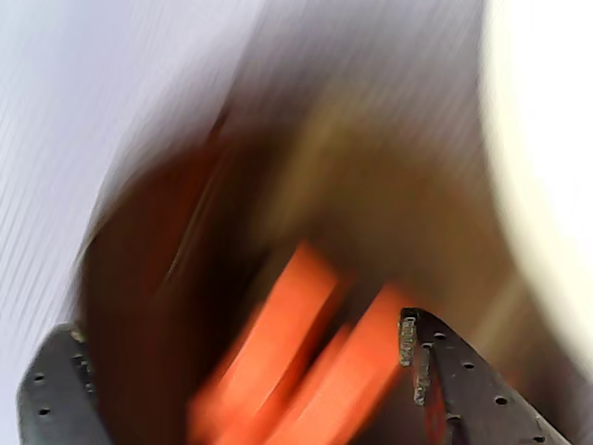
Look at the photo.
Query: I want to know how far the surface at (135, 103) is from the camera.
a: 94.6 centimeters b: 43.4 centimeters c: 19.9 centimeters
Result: c
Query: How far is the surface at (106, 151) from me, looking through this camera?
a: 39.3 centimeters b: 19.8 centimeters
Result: b
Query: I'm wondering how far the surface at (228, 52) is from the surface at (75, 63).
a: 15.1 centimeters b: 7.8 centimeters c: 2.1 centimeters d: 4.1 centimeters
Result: b
